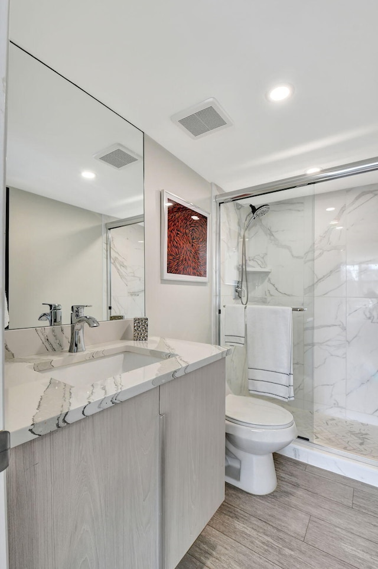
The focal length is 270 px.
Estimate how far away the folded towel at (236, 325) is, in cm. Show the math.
Edges: (234, 304), (234, 345)
Real size ≈ 32.9 cm
Apparent size = 345 − 304 = 41 px
Distance from the camera = focal length × real size ÷ apparent size = 270 × 32.9 ÷ 41 = 216.7 cm
